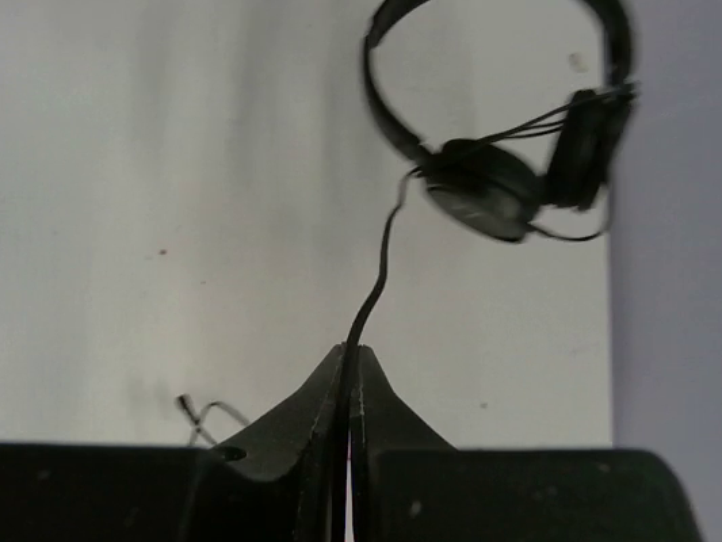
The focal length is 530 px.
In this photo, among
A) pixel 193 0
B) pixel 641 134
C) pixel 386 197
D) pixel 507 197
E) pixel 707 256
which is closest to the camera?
pixel 507 197

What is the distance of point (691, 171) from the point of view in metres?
0.618

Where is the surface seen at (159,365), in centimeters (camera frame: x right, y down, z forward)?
(-15.8, 7.4, 41.6)

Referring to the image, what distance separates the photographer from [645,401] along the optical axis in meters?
0.637

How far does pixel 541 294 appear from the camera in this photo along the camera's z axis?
0.627m

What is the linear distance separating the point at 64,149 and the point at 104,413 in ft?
0.655

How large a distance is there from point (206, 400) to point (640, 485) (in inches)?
16.96

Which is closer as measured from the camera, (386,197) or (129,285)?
(129,285)

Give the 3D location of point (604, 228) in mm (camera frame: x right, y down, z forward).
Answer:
(323, -56, 695)

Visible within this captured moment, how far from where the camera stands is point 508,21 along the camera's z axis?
0.655 metres

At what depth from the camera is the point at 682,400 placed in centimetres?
59.7

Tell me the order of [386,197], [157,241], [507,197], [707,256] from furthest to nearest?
[707,256] → [386,197] → [157,241] → [507,197]

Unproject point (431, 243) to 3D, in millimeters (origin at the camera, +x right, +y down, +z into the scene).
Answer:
(74, -29, 558)

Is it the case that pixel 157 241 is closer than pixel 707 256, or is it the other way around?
pixel 157 241

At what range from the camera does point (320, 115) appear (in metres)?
0.513

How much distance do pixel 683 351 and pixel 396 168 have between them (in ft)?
1.306

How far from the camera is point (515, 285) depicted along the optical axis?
1.998 feet

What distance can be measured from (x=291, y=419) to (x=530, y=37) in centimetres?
69.9

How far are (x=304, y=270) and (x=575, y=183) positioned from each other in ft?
0.843

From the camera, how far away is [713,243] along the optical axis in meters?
0.587

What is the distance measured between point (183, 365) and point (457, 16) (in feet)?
1.583

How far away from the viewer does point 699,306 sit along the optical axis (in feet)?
1.944

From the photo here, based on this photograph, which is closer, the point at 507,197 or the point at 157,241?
the point at 507,197
